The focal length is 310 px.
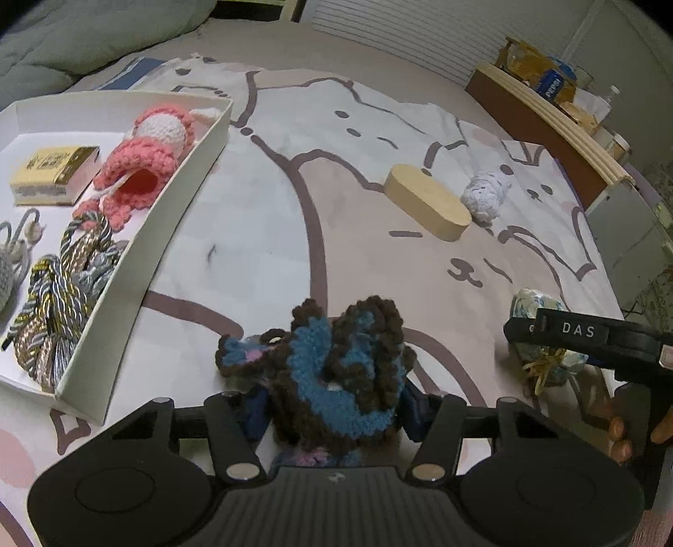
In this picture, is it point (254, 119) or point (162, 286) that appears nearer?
point (162, 286)

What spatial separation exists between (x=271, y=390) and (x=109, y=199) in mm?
164

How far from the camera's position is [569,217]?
0.371m

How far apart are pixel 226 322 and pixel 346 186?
0.164 metres

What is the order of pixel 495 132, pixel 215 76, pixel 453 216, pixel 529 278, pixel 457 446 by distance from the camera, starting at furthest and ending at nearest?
pixel 495 132
pixel 215 76
pixel 529 278
pixel 453 216
pixel 457 446

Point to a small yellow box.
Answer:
[50, 173]

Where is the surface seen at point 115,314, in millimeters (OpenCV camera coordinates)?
(-102, 3, 118)

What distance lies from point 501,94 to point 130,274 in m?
0.934

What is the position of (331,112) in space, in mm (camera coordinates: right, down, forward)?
(-7, -242, 337)

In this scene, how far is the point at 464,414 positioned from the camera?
0.286ft

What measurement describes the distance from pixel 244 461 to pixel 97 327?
3.51 inches

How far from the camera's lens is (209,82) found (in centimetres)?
31.6

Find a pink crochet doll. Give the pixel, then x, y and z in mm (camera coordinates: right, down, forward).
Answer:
(147, 160), at (-115, -90, 150)

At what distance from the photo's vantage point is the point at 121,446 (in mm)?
60

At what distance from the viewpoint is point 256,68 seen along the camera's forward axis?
1.249 feet

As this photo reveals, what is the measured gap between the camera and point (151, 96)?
0.202m

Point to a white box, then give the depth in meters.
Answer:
(185,177), 0.170 meters

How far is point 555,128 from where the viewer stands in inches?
17.48

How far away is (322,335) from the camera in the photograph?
0.122 m

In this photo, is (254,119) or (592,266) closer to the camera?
(254,119)
